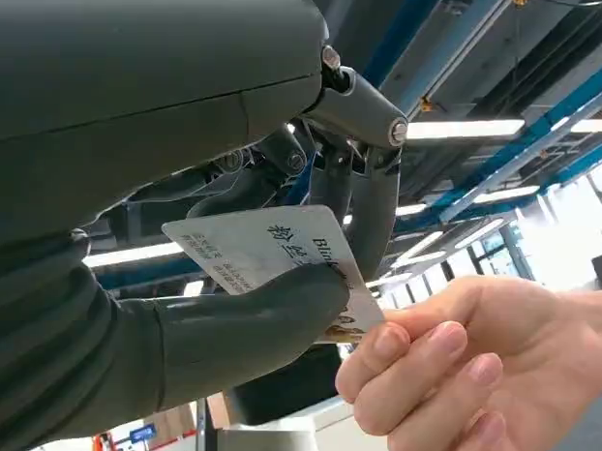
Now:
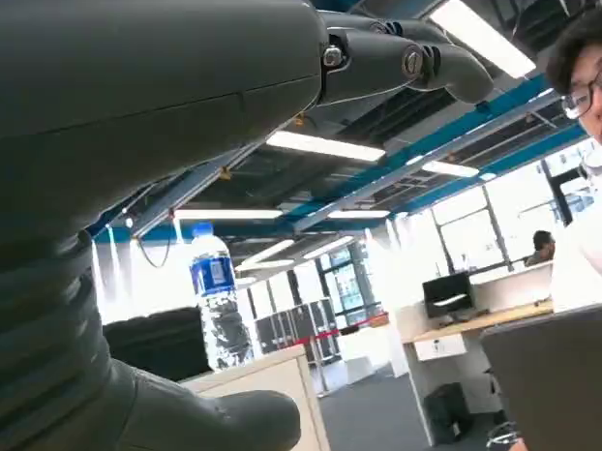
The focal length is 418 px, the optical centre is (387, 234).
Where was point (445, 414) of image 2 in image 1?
out of view
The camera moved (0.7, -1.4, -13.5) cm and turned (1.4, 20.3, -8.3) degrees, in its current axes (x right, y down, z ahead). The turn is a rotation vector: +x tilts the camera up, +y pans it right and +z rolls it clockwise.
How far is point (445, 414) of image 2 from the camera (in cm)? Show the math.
In image 1: out of view, so can't triangulate
Depth by eye: about 250.0 cm
